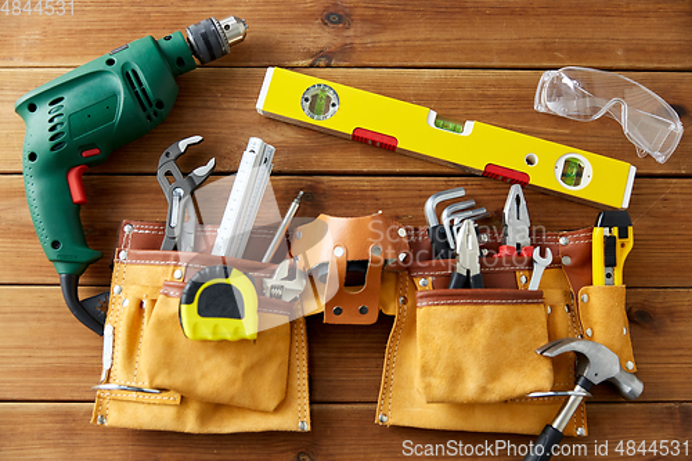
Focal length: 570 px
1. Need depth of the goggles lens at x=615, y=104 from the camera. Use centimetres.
Roughly 65.8 centimetres.
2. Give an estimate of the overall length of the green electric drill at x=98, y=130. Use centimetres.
About 28.2 centimetres.
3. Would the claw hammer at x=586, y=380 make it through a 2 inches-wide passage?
No
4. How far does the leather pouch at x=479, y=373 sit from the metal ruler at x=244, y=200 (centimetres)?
Roughly 28.0 centimetres in a straight line.
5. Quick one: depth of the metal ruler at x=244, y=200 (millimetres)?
556 millimetres, roughly.
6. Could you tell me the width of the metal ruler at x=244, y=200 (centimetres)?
Around 3.1 centimetres across.
